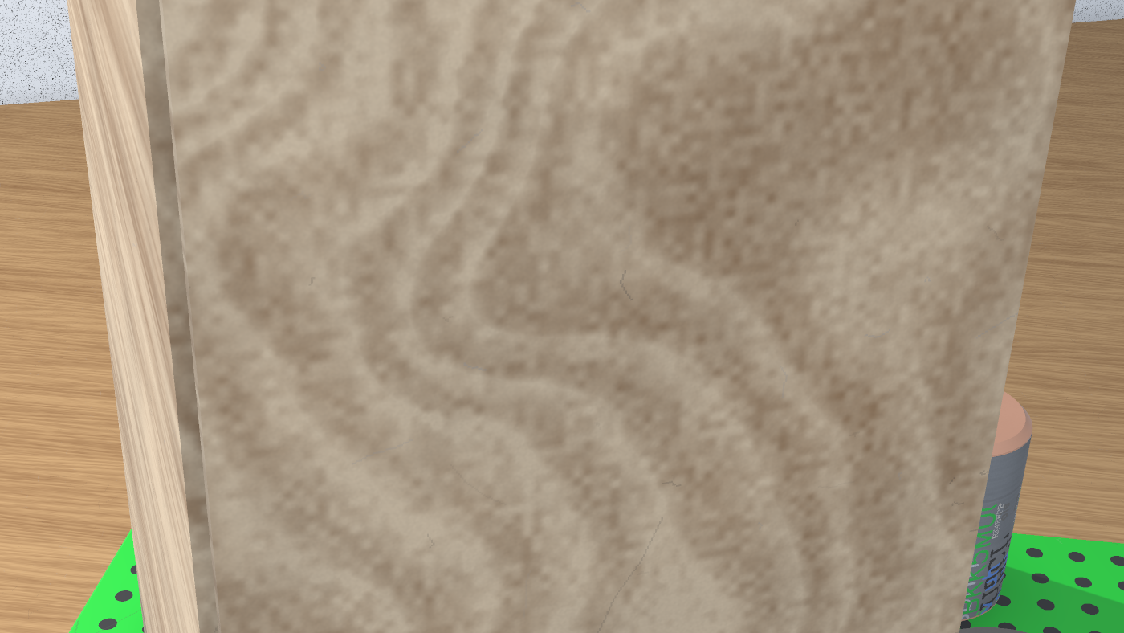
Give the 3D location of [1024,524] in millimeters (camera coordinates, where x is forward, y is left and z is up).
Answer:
(2455, -699, -315)

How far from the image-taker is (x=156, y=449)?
0.377 meters

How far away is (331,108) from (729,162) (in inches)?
2.91

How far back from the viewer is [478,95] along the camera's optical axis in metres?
0.271

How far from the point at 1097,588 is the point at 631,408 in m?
0.636

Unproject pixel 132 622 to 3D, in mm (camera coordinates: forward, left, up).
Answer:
(824, 218, -155)

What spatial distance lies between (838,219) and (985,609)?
0.586 metres

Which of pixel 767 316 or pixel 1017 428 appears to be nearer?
pixel 767 316

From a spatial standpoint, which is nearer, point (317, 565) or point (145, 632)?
point (317, 565)

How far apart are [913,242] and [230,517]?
139 mm

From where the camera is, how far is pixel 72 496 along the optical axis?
8.042ft

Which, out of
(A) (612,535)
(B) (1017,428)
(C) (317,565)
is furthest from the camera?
(B) (1017,428)

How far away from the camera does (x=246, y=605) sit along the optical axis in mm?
304

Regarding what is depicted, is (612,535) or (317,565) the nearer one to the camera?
(317,565)

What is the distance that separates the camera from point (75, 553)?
7.641 feet

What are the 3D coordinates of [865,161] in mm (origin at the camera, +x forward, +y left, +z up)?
(302, -57, 29)

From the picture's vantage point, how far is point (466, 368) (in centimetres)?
29.5

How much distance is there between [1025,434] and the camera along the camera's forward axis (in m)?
0.802

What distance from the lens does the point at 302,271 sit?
27.5 centimetres

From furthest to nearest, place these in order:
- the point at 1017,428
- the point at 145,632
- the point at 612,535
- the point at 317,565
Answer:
the point at 1017,428 > the point at 145,632 > the point at 612,535 > the point at 317,565

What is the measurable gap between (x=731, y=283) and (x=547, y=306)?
0.036 metres

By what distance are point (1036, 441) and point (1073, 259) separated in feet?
2.369

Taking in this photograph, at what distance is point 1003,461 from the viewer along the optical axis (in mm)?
793
